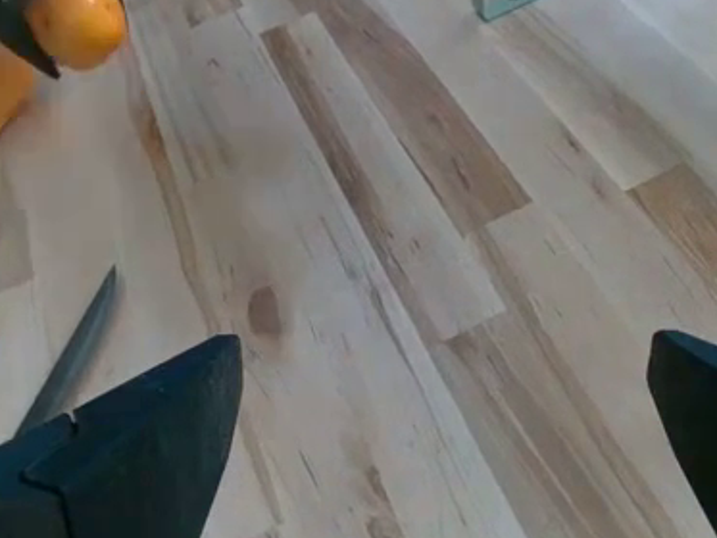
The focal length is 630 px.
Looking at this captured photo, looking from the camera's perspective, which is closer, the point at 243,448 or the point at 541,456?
the point at 541,456

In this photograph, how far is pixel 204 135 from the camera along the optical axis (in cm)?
40.7

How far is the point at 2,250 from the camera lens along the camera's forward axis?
1.278 feet

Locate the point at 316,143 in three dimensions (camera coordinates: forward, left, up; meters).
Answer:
(0.384, 0.025, 0.078)

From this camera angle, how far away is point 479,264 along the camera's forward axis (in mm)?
316

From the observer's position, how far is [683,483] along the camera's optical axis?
245 millimetres

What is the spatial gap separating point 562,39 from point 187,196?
257 mm

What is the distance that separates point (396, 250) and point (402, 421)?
92 mm

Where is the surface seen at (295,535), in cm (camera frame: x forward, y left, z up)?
(26.8, 2.6, -11.3)

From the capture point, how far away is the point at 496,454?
0.27m

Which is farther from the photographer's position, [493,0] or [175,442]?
[493,0]

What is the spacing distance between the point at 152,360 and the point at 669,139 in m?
0.30

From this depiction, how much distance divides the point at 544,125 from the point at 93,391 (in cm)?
28.5

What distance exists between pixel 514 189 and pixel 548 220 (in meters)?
0.03

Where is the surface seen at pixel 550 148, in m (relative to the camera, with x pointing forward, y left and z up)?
(0.344, -0.109, 0.068)

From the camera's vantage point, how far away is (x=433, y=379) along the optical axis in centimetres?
29.0

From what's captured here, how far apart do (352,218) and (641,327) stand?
6.30 inches

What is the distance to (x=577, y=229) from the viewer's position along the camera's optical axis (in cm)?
31.4

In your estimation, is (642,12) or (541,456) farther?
(642,12)

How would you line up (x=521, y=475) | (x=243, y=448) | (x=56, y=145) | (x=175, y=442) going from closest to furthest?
(x=175, y=442), (x=521, y=475), (x=243, y=448), (x=56, y=145)

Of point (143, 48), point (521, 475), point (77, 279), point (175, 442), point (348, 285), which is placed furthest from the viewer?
point (143, 48)

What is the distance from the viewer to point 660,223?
1.001 ft

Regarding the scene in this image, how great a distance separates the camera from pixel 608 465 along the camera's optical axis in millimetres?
254
